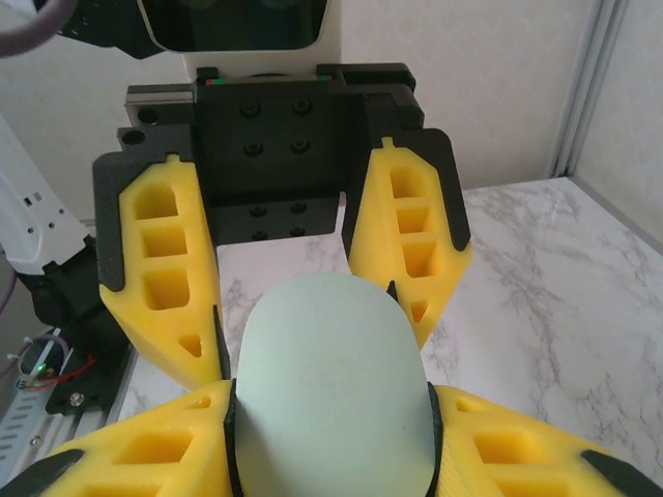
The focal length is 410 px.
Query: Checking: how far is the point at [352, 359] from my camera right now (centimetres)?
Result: 8.4
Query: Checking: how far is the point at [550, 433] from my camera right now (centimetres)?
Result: 6.6
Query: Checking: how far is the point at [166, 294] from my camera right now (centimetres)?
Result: 10.7
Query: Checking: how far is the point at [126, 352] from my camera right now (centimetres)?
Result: 48.9
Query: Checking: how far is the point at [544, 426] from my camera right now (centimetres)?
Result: 6.8
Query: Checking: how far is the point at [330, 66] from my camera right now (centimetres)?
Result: 14.3
